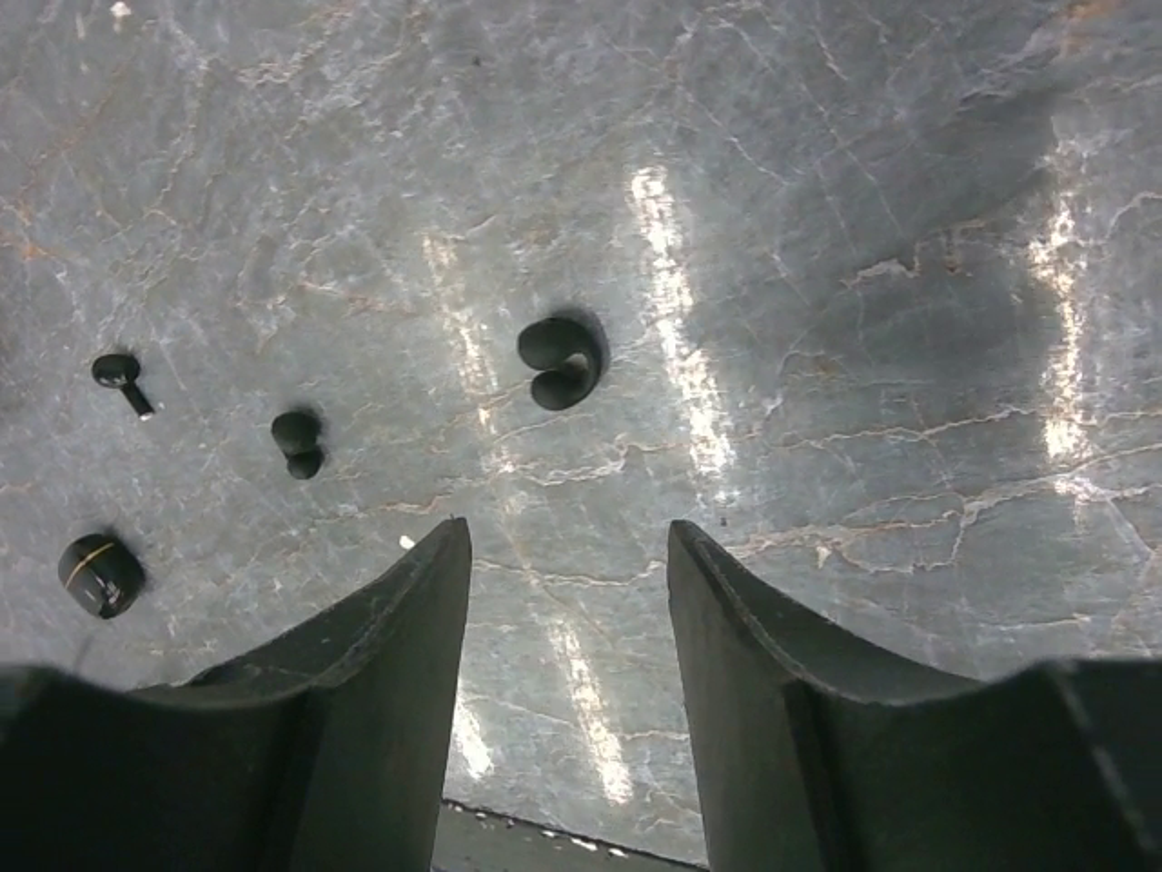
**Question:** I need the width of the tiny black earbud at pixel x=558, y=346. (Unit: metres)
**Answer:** 0.019

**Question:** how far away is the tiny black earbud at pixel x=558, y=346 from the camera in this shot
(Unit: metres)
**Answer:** 0.197

